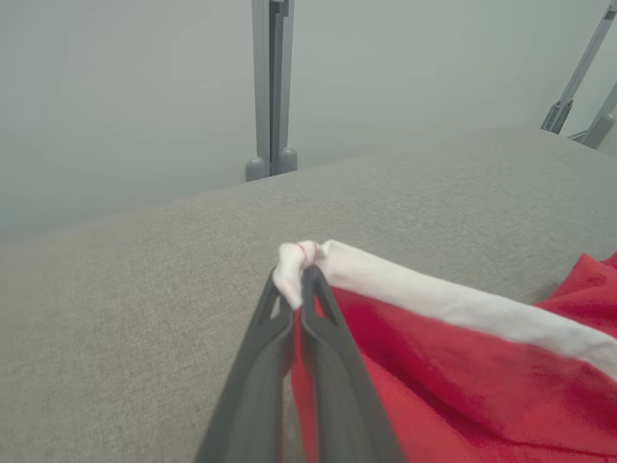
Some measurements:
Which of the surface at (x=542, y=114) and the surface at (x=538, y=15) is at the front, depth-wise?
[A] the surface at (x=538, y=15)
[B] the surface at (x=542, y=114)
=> A
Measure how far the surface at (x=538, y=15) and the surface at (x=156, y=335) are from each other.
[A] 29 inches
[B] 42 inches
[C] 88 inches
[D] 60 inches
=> B
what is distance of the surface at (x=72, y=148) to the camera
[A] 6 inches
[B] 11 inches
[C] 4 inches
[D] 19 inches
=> D
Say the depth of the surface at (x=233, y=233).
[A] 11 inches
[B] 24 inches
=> A
